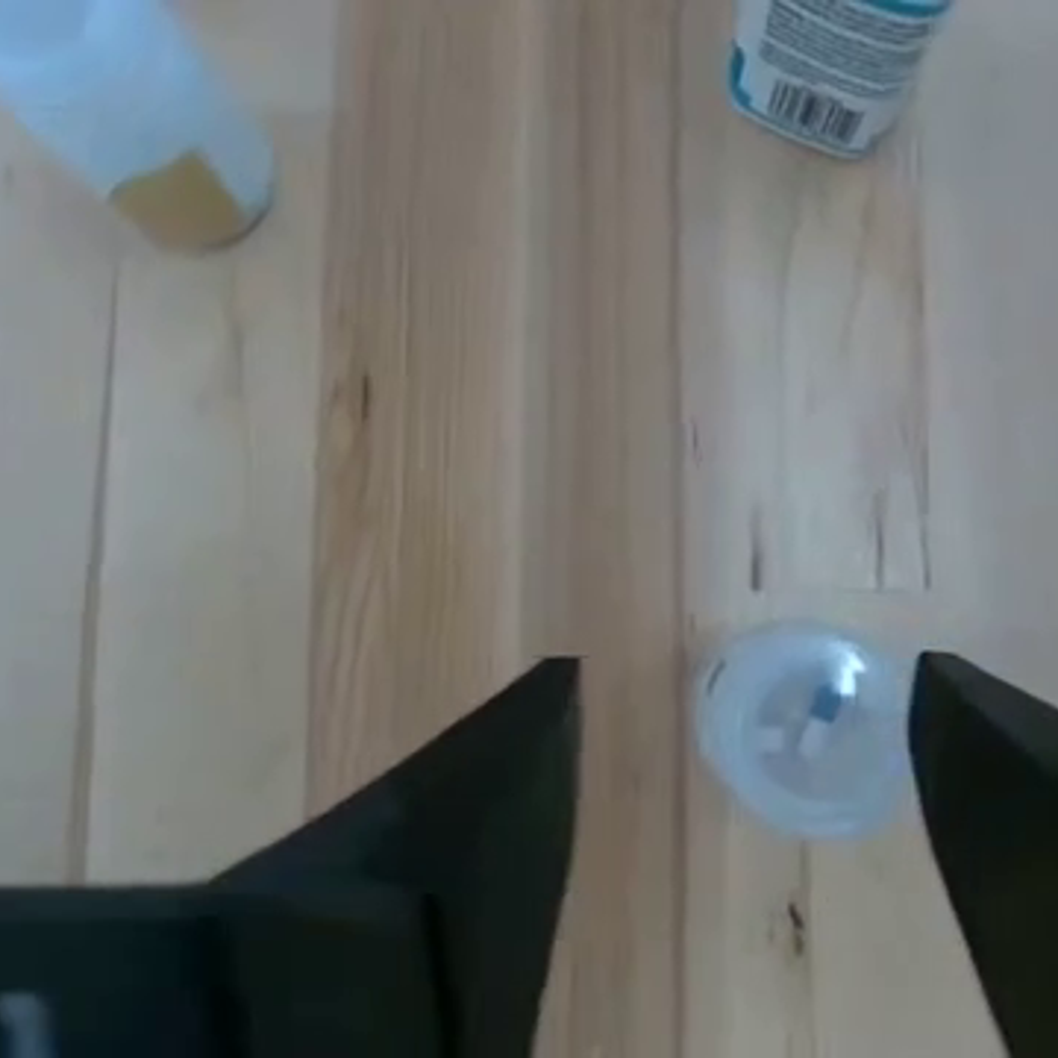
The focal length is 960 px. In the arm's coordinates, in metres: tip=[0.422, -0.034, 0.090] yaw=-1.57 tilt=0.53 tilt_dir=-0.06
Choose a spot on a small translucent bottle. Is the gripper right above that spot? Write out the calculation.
Small translucent bottle: at (803, 721)
Where the gripper would land: (693, 695)
Error right in the image ≈ 0.023 m
Error up in the image ≈ -0.005 m
Image right, in the arm's axes = (cos(yaw), sin(yaw)) = (cos(-1.57), sin(-1.57)) = (0.001, -1.000)
Image up, in the arm's axes = (-sin(yaw), cos(yaw)) = (1.000, 0.001)
Move = error right × image right + error up × image up = 0.023 × (0.001, -1.000) + (-0.005) × (1.000, 0.001) = (-0.005, -0.023) m
New position = tip + move = (0.422, -0.034) + (-0.005, -0.023) = (0.417, -0.057) m
Distance to move = √((-0.005)² + (-0.023)²) = 0.024 m
Lined up (within 0.02 m)? 0.024 ≥ 0.02, so no
